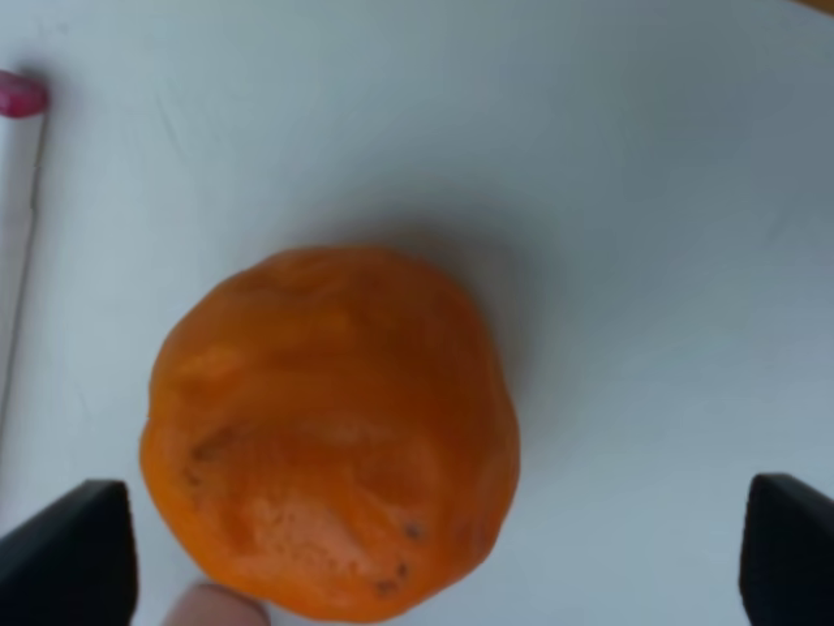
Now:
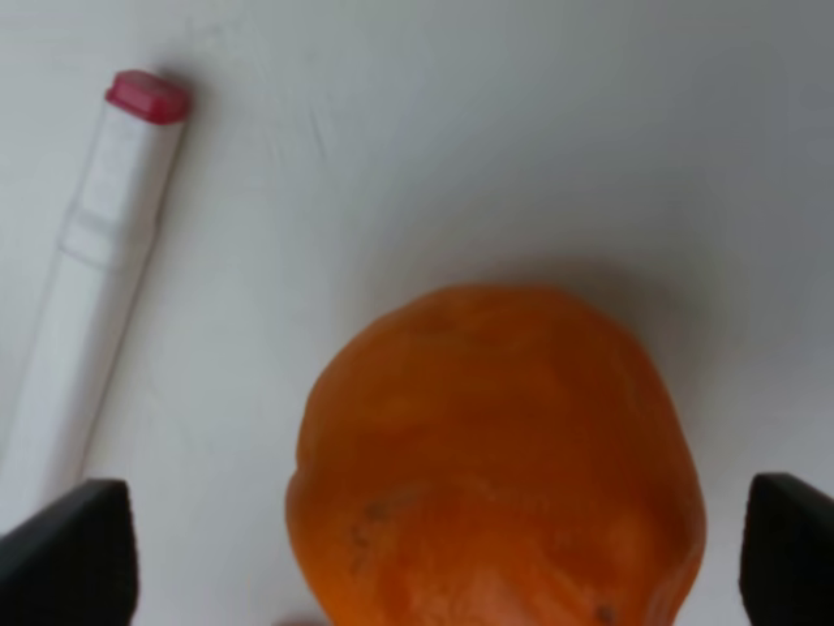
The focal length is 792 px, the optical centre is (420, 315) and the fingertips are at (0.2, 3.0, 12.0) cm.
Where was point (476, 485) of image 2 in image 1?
[289, 421]
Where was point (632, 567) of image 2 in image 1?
[435, 487]
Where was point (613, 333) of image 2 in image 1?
[429, 281]
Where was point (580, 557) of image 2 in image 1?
[387, 481]
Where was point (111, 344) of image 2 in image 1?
[4, 326]
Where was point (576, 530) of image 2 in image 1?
[378, 455]
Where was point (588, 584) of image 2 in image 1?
[396, 505]
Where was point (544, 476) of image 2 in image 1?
[349, 410]
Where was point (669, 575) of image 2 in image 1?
[472, 494]
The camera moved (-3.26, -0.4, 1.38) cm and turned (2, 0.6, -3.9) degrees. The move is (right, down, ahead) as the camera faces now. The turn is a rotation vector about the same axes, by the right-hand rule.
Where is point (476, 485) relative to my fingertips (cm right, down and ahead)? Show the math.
Match in image 1: (289, 421)
Lens distortion: small
With the camera's turn undone = (289, 421) rotated by (-2, -0.6, 3.9) degrees = (272, 440)
Parallax in x = 272 - 476 = -204 px
Pixels from centre = 272 - 420 = -148 px
Depth = (focal length * move right - pixels from centre * move ahead) / parallax = (792 * (-3.26) - (-148) * 1.38) / (-204) = (-2581.92 - (-204.24)) / (-204) = -2377.68 / (-204) = 11.7 cm
Right of the camera = (x - centre x) * depth / focal length = (476 - 420) * 11.7 / 792 = 0.8 cm
Down from the camera = (y - centre y) * depth / focal length = (485 - 315) * 11.7 / 792 = 2.5 cm
From the fingertips = (right, down, depth) - fingertips = (0.8, 2.5, 11.7) - (0.2, 3.0, 12.0) = (0.6, -0.5, -0.3) cm
Between the fingers? yes
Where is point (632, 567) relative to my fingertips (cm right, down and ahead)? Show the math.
Match in image 1: (435, 487)
Lens distortion: small
With the camera's turn undone = (435, 487) rotated by (-2, -0.6, 3.9) degrees = (414, 516)
Parallax in x = 414 - 632 = -218 px
Pixels from centre = 414 - 420 = -6 px
Depth = (focal length * move right - pixels from centre * move ahead) / parallax = (792 * (-3.26) - (-6) * 1.38) / (-218) = (-2581.92 - (-8.28)) / (-218) = -2573.64 / (-218) = 11.8 cm
Right of the camera = (x - centre x) * depth / focal length = (632 - 420) * 11.8 / 792 = 3.2 cm
Down from the camera = (y - centre y) * depth / focal length = (567 - 315) * 11.8 / 792 = 3.8 cm
From the fingertips = (right, down, depth) - fingertips = (3.2, 3.8, 11.8) - (0.2, 3.0, 12.0) = (3.0, 0.8, -0.2) cm
Between the fingers? maybe
